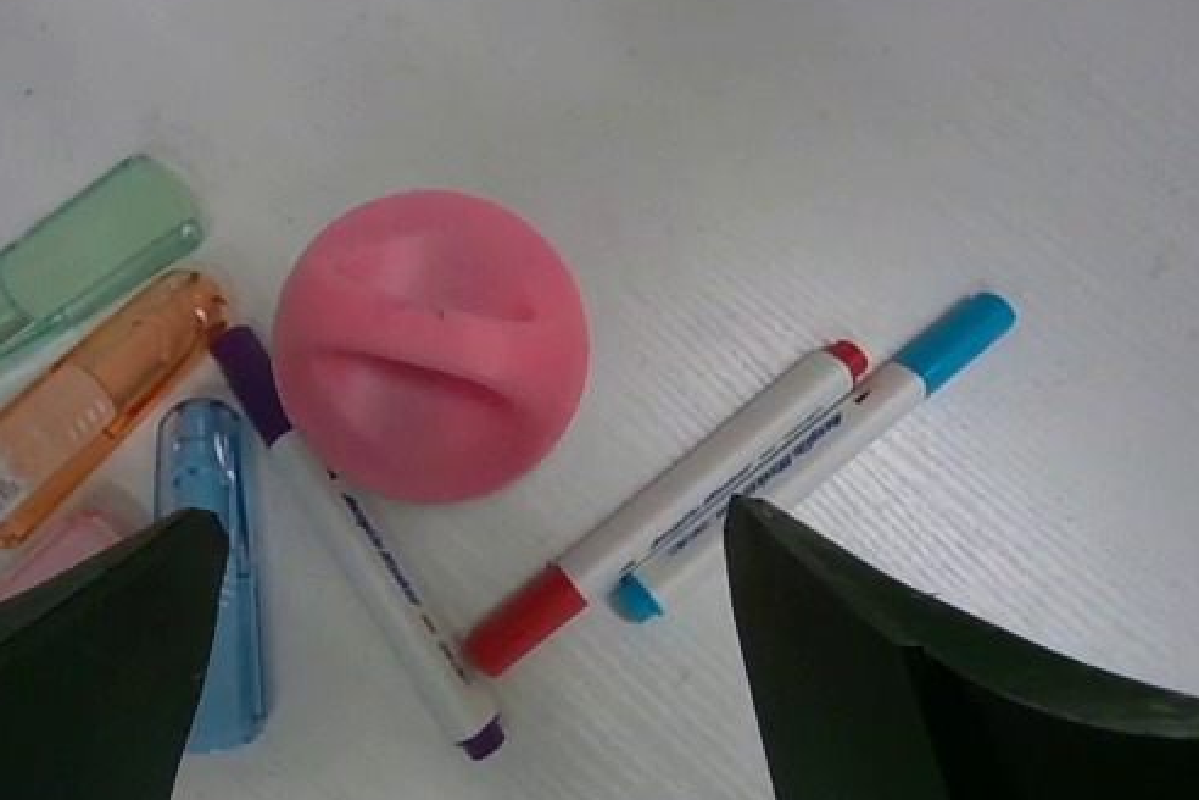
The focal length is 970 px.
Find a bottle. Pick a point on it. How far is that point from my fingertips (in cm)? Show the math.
Where the fingertips would meet: pixel (473, 524), depth: about 14.9 cm
Bottle: pixel (32, 452), depth: about 23.0 cm
Ahead = object depth - fingertip depth = 23.0 - 14.9 = 8.1 cm
Right of the fingertips: about -10.8 cm
Down from the fingertips: about -0.7 cm
Distance = sqrt(ahead^2 + right^2 + down^2) = sqrt(8.1^2 + (-10.8)^2 + (-0.7)^2) = 13.5 cm
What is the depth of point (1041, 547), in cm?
23.8
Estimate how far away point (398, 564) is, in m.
0.238
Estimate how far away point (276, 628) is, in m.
0.237
